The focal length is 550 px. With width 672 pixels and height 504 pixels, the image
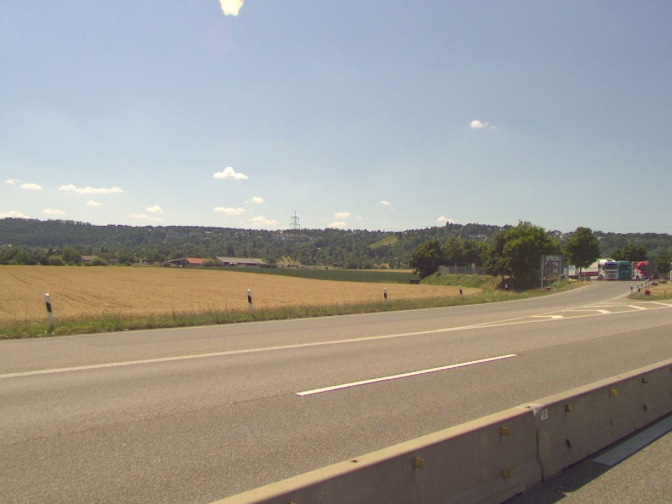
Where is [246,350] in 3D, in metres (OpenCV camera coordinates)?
(-1.82, 1.93, 10.89)

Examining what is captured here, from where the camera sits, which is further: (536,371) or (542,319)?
(542,319)

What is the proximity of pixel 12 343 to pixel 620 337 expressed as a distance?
14.5 metres

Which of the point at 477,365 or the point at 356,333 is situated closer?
the point at 477,365

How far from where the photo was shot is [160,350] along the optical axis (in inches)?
415

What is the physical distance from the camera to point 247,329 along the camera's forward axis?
1523cm

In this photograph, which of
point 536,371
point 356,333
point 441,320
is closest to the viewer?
point 536,371

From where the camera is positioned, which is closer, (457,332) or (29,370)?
(29,370)

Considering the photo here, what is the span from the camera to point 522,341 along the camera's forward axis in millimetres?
13405

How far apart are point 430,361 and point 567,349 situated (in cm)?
377

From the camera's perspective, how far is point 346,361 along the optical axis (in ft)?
32.1

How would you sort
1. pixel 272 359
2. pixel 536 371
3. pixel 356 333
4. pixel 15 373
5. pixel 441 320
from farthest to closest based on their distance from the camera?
pixel 441 320 > pixel 356 333 > pixel 272 359 > pixel 536 371 > pixel 15 373

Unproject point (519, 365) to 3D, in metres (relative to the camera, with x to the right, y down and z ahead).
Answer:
(3.10, 1.88, 9.68)

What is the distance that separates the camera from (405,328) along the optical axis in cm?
1636

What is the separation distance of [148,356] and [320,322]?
8863 mm

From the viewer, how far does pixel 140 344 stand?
1152cm

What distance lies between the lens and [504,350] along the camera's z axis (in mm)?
11753

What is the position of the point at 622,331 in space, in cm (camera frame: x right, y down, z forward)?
(786, 215, 1602)

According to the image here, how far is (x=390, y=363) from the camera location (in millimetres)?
9578

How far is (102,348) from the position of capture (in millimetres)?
10685

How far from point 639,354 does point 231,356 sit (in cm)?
797

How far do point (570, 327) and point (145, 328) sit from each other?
41.4ft

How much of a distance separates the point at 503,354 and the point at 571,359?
118cm
